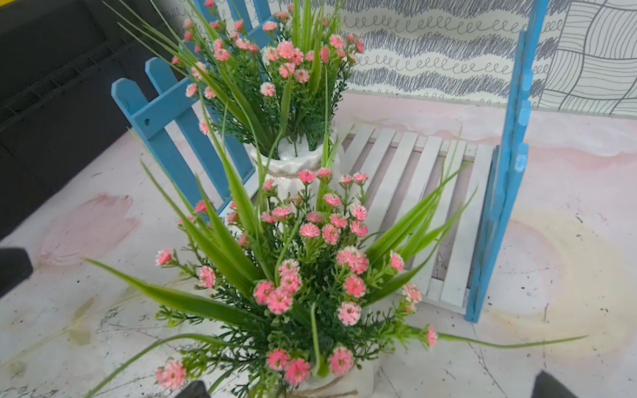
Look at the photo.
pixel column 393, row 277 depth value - 7 inches
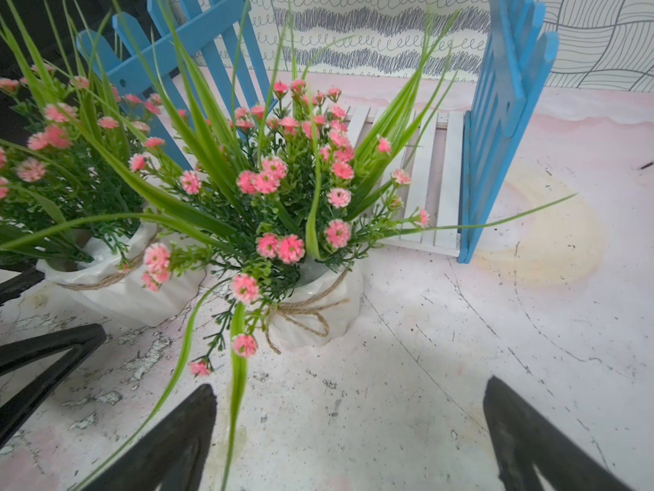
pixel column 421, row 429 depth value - 7 inches
